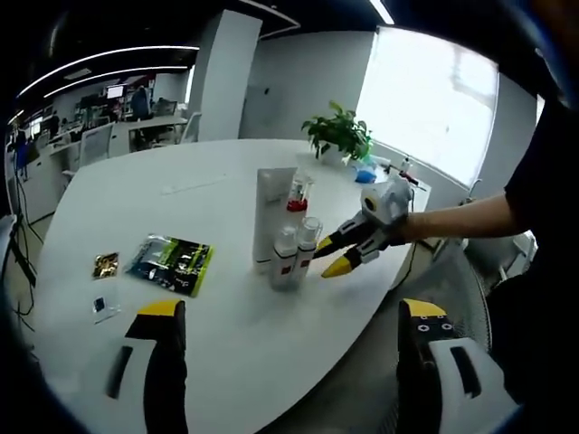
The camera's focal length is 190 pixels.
Compare pixel 148,119 with the white table seen at 226,298: which one is closer to the camera?
a. the white table seen at 226,298
b. pixel 148,119
a. the white table seen at 226,298
Report the depth value at pixel 236,95.
a. 8 feet
b. 6 feet
a. 8 feet
Work out how much farther pixel 189,114 lies from the camera than pixel 396,260 does.
a. 3 feet
b. 1 foot
c. 15 feet
d. 7 feet
d. 7 feet
What is the direct line distance between pixel 396,260 and pixel 313,107?
a. 4 feet
b. 9 feet
c. 19 feet
b. 9 feet
does the camera sit more than 2 feet from pixel 147,240
a. Yes
b. No
b. No
Pixel 313,107 or pixel 172,75: which one is farther away from the camera?
a. pixel 313,107
b. pixel 172,75
b. pixel 172,75
Please determine how far apart the white table seen at 226,298 and pixel 148,119 are.
a. 10 feet
b. 4 feet
c. 6 feet
d. 2 feet
a. 10 feet
